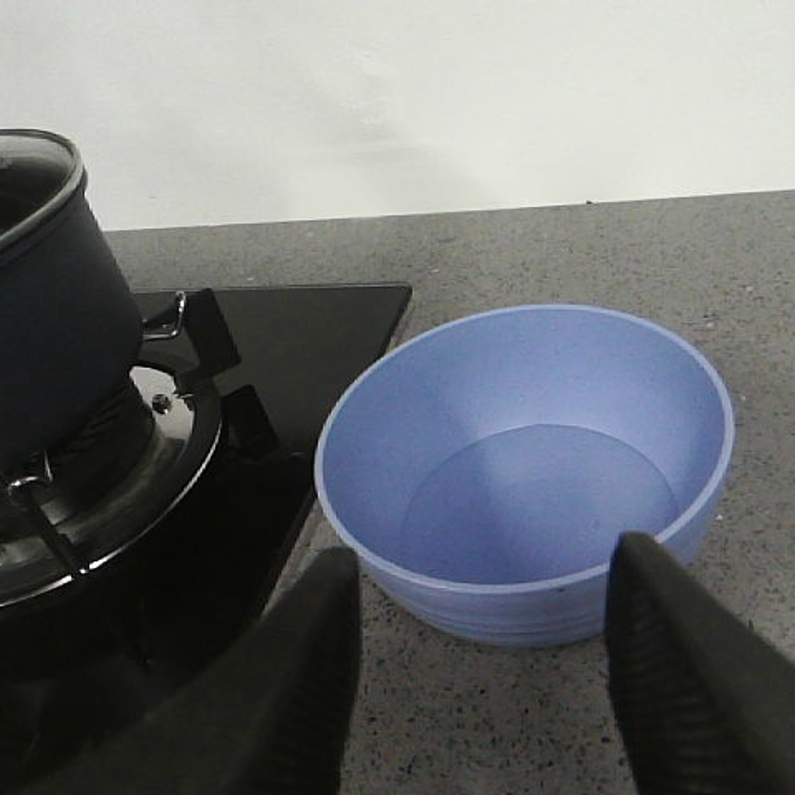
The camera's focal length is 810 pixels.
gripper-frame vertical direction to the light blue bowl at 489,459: Down
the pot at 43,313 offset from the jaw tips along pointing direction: 208 millimetres
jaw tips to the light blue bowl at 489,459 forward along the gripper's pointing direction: 227 millimetres
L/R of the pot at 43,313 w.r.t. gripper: Left
